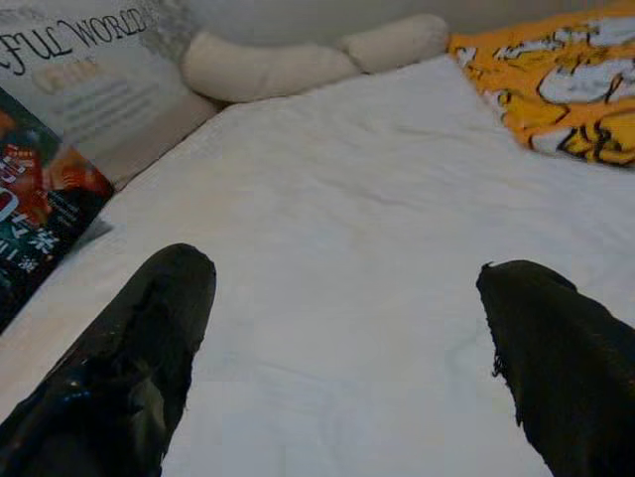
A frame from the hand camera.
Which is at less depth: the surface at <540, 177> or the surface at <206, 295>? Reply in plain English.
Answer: The surface at <206, 295> is in front.
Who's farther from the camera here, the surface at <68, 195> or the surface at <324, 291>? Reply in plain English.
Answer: Looks like the surface at <68, 195>.
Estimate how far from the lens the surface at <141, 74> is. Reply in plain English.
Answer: Depth: 39.5 inches.
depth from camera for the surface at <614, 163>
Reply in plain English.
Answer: Estimated at 17.7 inches.
